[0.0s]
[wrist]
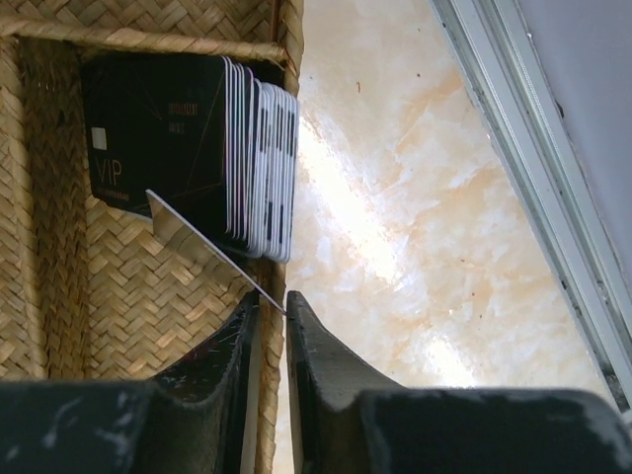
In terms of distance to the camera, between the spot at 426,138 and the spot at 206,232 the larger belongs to the spot at 426,138.
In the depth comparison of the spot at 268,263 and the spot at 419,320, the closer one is the spot at 268,263.
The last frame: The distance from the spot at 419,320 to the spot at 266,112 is 159 mm.
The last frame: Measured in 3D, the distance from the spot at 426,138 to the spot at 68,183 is 160 mm.
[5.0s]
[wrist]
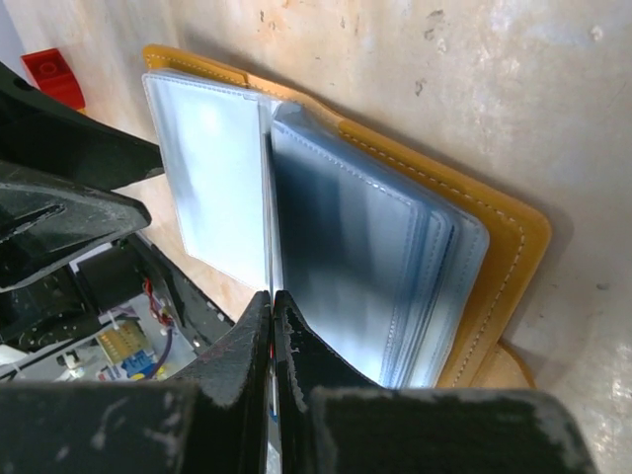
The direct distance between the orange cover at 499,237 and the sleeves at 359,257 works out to 40 mm.
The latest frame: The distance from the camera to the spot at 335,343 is 155 mm.
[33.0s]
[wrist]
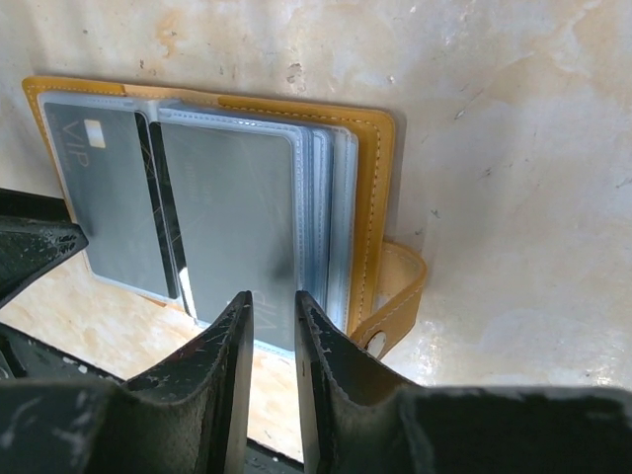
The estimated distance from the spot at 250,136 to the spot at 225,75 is 25 mm.
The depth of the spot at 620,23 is 93 mm.
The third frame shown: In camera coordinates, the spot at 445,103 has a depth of 114 mm.
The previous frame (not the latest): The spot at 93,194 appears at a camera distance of 173 mm.
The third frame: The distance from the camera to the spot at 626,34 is 94 mm.
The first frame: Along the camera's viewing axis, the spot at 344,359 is 87 mm out.
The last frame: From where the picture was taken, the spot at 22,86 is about 185 mm away.
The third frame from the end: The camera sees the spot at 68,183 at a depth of 157 mm.
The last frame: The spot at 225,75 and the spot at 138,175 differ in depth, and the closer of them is the spot at 225,75.
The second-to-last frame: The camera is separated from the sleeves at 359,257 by 124 mm.
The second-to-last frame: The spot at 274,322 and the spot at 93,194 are 109 mm apart.
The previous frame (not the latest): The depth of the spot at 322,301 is 150 mm.
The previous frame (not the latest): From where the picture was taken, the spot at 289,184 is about 135 mm away.
